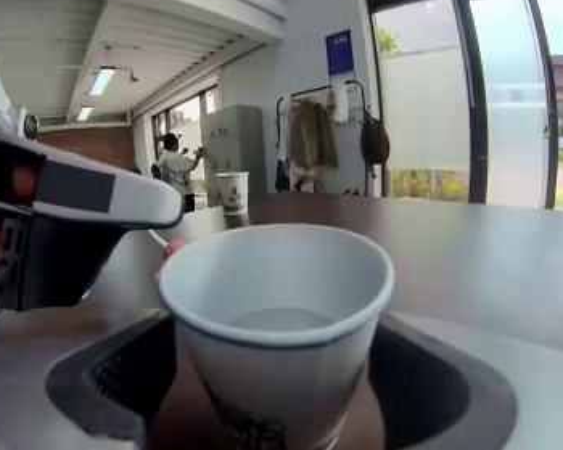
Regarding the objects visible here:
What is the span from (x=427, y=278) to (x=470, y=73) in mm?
2621

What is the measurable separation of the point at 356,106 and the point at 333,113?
253 millimetres

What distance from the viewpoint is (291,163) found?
2.431 metres

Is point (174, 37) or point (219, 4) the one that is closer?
point (219, 4)

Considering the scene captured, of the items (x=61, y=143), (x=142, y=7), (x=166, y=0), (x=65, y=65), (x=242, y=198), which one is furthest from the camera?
(x=61, y=143)

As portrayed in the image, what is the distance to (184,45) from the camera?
284.3 cm

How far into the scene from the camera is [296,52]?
2463 millimetres

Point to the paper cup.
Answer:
(279,339)

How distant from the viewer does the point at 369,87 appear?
6.989 feet

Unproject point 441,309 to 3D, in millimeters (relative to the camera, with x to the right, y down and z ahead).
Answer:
(128, 70, 175)

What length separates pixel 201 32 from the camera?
101.45 inches

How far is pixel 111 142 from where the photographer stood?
5160mm

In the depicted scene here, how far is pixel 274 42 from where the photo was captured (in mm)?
2604

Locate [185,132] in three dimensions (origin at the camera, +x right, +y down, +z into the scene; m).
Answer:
(-2.107, -2.016, 4.823)

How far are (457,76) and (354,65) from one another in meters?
1.043

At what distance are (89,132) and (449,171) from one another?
23.557 ft

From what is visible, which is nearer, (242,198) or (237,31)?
(242,198)

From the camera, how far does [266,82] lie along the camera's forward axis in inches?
113.62
